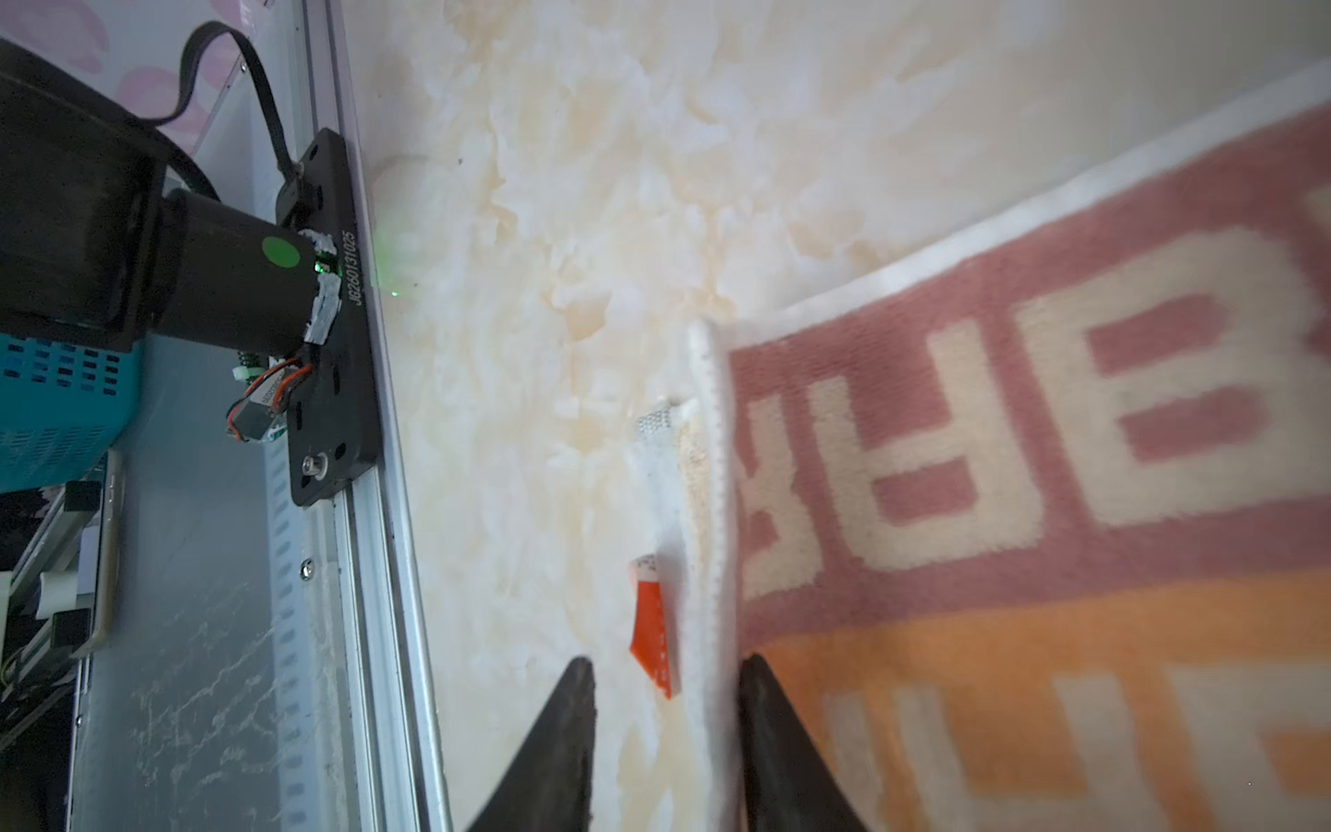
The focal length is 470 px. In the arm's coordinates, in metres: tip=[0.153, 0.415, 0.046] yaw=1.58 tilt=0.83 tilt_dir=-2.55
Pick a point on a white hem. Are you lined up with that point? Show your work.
White hem: pixel (713, 579)
Going straight down, the gripper lands at: (713, 648)
Offset right in the image ≈ 0.001 m
Offset up in the image ≈ 0.015 m
Image right, in the arm's axes = (cos(yaw), sin(yaw)) = (cos(1.58), sin(1.58)) = (-0.009, 1.000)
Image up, in the arm's axes = (-sin(yaw), cos(yaw)) = (-1.000, -0.009)
Move = offset right × image right + offset up × image up = 0.001 × (-0.009, 1.000) + 0.015 × (-1.000, -0.009) = (-0.015, 0.001) m
Target = tip + move = (0.153, 0.415) + (-0.015, 0.001) = (0.138, 0.416) m
Distance to move = √((-0.015)² + 0.001²) = 0.015 m
Lined up (within 0.02 m)? 0.015 < 0.02, so yes
